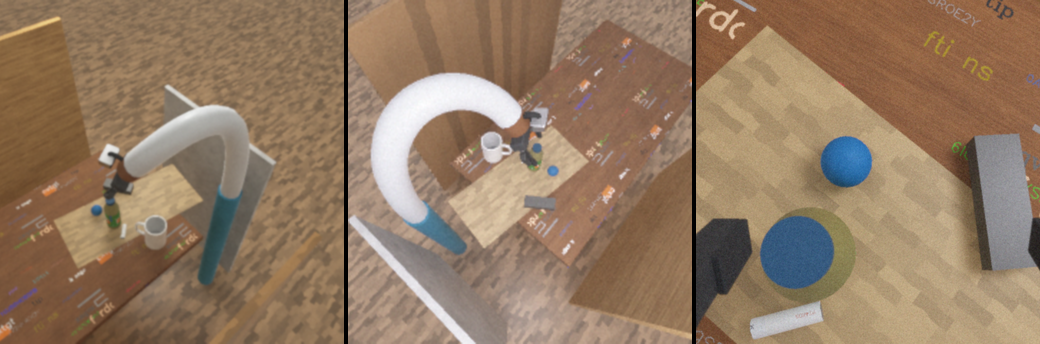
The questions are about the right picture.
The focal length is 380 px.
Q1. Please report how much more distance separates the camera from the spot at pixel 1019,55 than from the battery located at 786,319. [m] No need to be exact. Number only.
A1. 0.07

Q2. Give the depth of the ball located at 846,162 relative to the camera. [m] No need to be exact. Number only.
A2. 0.28

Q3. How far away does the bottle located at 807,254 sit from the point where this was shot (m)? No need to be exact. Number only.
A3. 0.16

